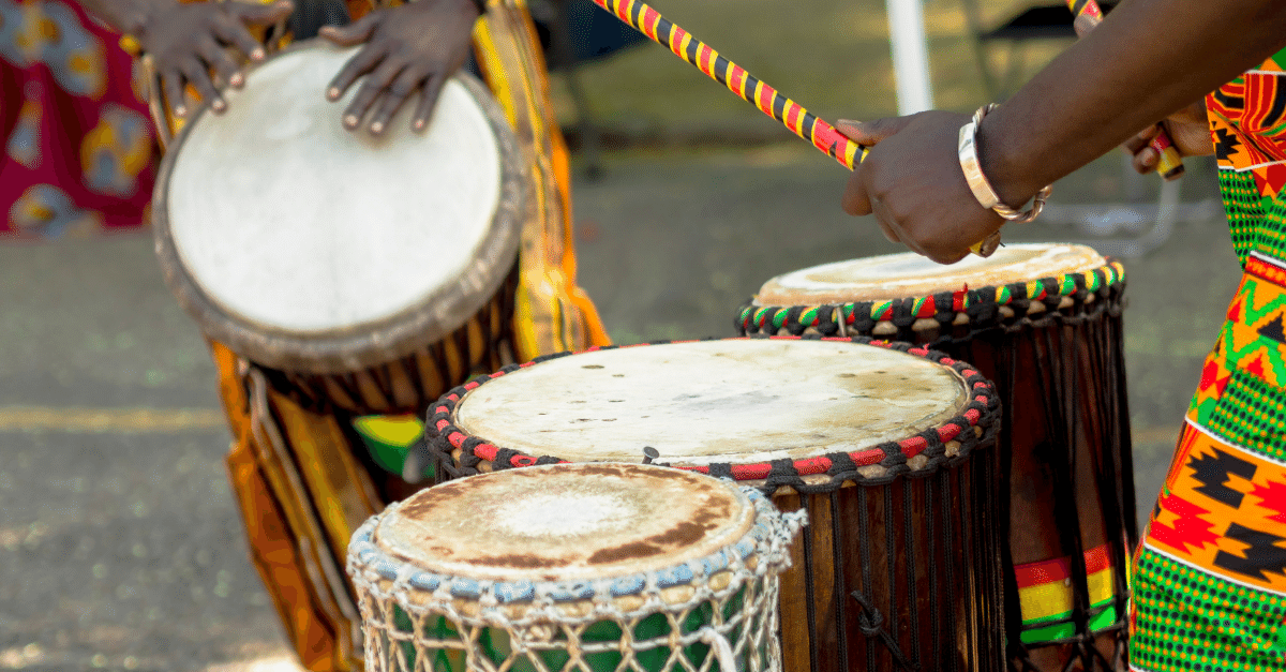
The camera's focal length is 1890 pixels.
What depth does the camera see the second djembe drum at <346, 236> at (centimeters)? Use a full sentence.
The second djembe drum at <346, 236> sits 168 cm from the camera.
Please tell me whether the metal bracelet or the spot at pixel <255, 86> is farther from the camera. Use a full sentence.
Looking at the metal bracelet and the spot at pixel <255, 86>, the one further back is the spot at pixel <255, 86>.
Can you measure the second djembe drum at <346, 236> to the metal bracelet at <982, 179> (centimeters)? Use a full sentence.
distance from the second djembe drum at <346, 236> to the metal bracelet at <982, 179> is roughly 72 cm
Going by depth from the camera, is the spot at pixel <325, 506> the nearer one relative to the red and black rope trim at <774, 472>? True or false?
False
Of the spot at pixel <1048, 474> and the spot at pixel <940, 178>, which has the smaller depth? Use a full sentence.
Between the spot at pixel <1048, 474> and the spot at pixel <940, 178>, the one that comes first in depth is the spot at pixel <940, 178>.
